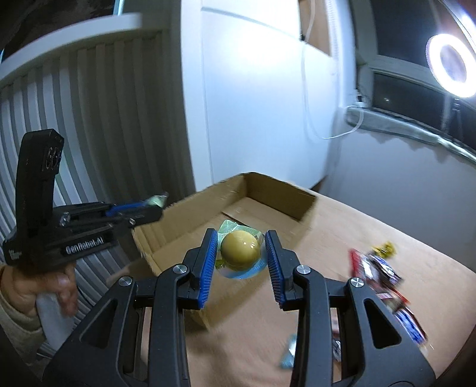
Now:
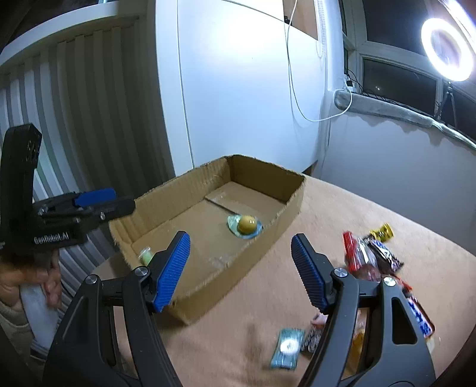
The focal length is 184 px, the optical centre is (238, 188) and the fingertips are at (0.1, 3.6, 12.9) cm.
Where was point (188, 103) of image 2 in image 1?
[210, 119]
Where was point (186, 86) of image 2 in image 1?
[209, 102]
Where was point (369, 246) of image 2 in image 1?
[371, 261]
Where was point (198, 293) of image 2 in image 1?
[223, 301]
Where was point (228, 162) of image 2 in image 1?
[245, 179]
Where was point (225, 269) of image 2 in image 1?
[244, 281]
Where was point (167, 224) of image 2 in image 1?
[186, 236]
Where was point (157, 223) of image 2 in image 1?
[177, 235]
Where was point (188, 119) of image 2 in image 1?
[210, 134]
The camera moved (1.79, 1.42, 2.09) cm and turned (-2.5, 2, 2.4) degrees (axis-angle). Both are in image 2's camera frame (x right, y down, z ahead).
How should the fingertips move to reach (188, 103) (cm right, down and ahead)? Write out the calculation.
Match in image 1: (210, 119)
Lens distortion: too large to triangulate
Depth by eye ≈ 25.9 cm
Right of the camera ≈ -7.9 cm
Down from the camera ≈ -13.4 cm
From the fingertips = (right, down, depth) - fingertips = (-7.9, -13.4, 25.9) - (0.1, 3.6, 12.9) = (-8.0, -17.0, 13.0) cm
Between the fingers? no
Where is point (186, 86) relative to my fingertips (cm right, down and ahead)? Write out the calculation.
Match in image 1: (209, 102)
Lens distortion: too large to triangulate
Depth by eye ≈ 24.2 cm
Right of the camera ≈ -8.0 cm
Down from the camera ≈ -15.7 cm
From the fingertips = (right, down, depth) - fingertips = (-8.0, -15.7, 24.2) - (0.1, 3.6, 12.9) = (-8.1, -19.3, 11.3) cm
Between the fingers? no
